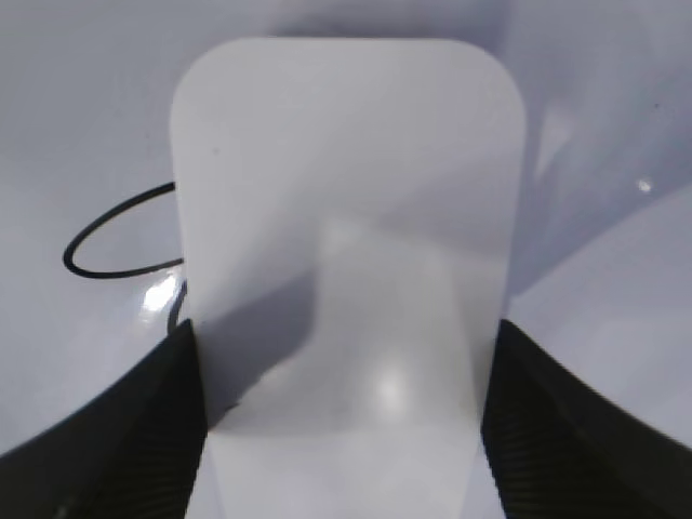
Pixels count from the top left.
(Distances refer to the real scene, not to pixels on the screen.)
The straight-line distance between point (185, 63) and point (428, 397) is 3.5 inches.
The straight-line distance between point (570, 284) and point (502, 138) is 2.7 inches.
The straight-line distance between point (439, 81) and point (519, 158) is 0.8 inches.
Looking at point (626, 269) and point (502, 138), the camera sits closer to point (502, 138).
